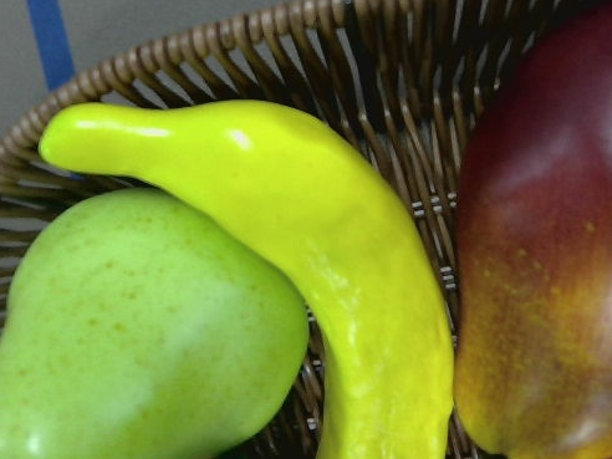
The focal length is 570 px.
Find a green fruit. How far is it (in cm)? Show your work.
Pixel: (152, 347)
Endpoints: (5, 327), (306, 327)
Size in the image = 306 − 5 = 301 px
Real size ≈ 6.5 cm
Depth = focal length × real size ÷ size in the image = 570 × 6.5 ÷ 301 = 12.3 cm
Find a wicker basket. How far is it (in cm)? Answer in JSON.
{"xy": [401, 56], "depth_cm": 14.7}
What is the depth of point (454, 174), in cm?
16.6
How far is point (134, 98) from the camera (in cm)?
14.5
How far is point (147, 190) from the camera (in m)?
0.14
